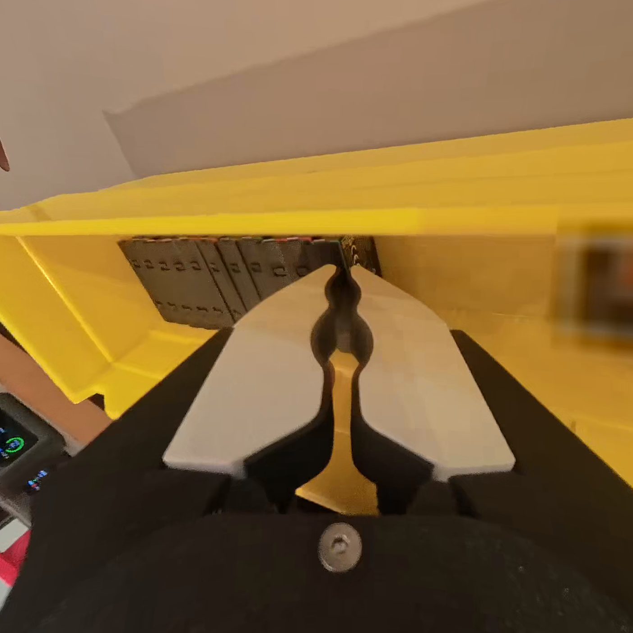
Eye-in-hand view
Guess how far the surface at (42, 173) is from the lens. 290 mm.
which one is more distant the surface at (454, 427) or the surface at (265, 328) The surface at (265, 328).
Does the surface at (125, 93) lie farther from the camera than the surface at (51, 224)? Yes.
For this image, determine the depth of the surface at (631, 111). 100 mm.
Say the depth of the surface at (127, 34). 176 mm.
